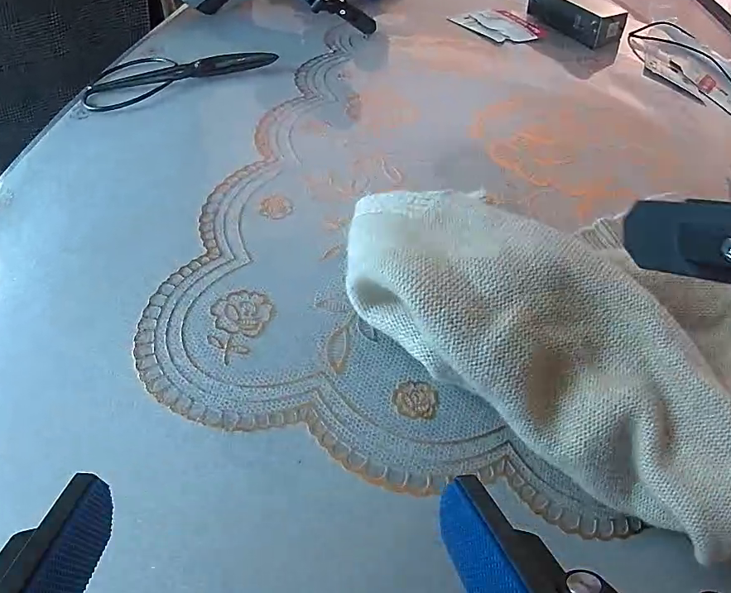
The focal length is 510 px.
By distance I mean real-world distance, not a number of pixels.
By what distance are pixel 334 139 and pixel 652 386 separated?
0.267 m

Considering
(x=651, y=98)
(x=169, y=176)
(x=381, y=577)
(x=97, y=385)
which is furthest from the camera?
(x=651, y=98)

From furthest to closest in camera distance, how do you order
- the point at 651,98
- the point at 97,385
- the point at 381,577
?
the point at 651,98
the point at 97,385
the point at 381,577

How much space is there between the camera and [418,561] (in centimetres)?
19.1

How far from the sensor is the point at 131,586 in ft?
0.562

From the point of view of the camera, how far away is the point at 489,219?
0.232m

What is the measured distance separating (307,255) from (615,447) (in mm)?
190

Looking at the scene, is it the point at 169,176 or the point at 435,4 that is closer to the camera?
the point at 169,176

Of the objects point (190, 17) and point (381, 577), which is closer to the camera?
point (381, 577)

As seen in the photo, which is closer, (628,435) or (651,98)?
(628,435)

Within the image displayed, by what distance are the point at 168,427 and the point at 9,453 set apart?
3.49 inches

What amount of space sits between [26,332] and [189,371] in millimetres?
108

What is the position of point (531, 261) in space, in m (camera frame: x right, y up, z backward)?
(0.072, 0.016, -0.212)

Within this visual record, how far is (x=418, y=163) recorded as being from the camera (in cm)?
34.6

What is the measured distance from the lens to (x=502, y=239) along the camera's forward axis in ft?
0.724

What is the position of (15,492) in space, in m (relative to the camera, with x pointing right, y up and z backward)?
(-0.165, -0.093, -0.189)

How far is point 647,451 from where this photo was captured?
183mm

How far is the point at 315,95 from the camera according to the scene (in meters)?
0.399

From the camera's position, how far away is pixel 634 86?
1.582 ft

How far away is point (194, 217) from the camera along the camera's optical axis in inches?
12.00

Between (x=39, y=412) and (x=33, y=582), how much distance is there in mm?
191

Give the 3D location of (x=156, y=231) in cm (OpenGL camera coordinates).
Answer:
(-12.8, 4.2, -29.6)

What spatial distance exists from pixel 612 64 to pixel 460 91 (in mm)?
251
